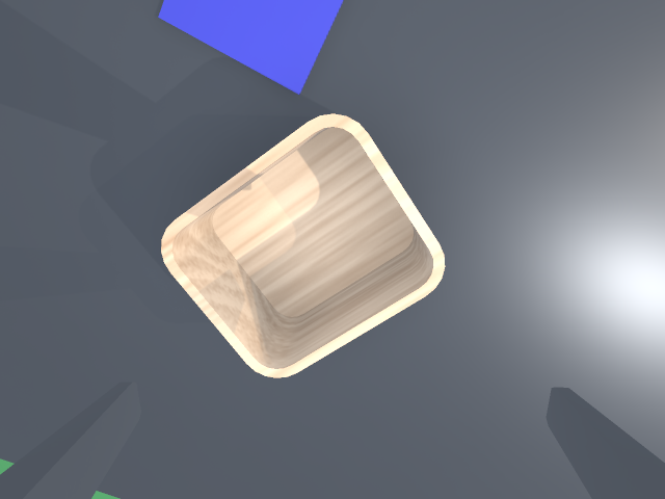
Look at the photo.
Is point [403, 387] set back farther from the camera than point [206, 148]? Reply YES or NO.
YES
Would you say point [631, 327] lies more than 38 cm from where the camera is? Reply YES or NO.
NO
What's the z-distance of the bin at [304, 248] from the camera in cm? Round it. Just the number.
20
